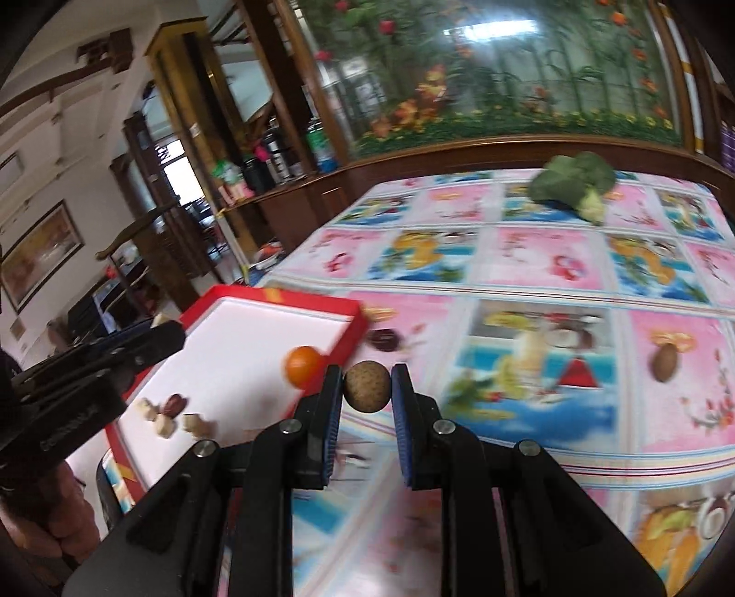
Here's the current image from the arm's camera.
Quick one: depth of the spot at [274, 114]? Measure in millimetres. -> Estimated at 1602mm.
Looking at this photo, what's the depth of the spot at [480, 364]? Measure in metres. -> The camera is 0.189m from the spot at [480, 364].
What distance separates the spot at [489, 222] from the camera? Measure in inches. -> 13.8in from the camera.
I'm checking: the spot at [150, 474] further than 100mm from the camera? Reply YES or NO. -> YES
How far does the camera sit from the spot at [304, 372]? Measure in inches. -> About 7.9in.
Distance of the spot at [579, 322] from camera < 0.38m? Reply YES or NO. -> YES
